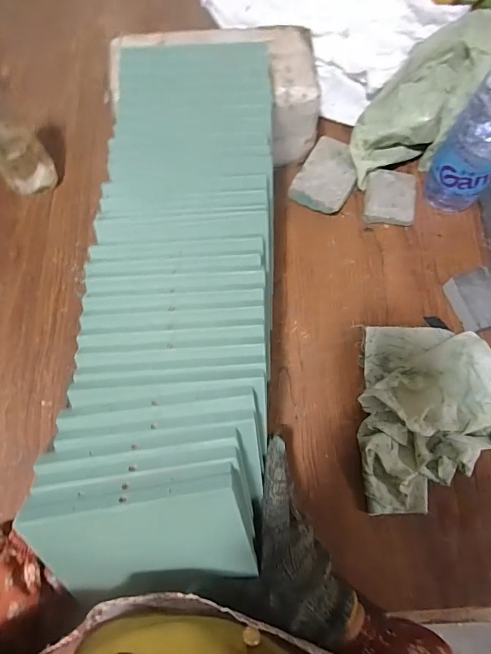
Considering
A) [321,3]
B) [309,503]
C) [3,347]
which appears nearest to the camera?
[309,503]

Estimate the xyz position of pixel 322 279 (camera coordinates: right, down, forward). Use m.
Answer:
(0.095, -0.053, 0.487)

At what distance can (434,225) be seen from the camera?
0.513 m

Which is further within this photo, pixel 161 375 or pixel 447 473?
pixel 447 473

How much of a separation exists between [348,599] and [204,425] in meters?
0.190

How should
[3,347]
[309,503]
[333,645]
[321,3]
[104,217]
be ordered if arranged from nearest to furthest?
1. [333,645]
2. [104,217]
3. [309,503]
4. [3,347]
5. [321,3]

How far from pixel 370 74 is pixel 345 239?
0.202 m

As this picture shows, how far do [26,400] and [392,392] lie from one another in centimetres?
39.8

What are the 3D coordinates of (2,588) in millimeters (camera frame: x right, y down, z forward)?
(-180, 195, 273)

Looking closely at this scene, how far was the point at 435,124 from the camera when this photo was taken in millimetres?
483

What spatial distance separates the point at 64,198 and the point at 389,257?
0.414 m

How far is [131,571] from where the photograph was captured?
278 mm

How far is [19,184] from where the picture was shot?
1.630 feet

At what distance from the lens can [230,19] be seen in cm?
61.1

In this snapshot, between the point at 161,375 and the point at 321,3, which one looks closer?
the point at 161,375

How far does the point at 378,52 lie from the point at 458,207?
0.702ft

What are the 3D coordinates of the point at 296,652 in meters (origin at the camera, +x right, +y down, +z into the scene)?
(0.031, 0.198, 0.215)

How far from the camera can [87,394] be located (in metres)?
0.292

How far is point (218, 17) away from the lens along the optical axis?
0.620m

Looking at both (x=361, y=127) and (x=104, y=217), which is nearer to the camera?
(x=104, y=217)

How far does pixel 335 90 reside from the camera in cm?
55.4

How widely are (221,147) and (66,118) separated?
0.318 meters

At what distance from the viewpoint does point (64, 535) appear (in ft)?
0.848
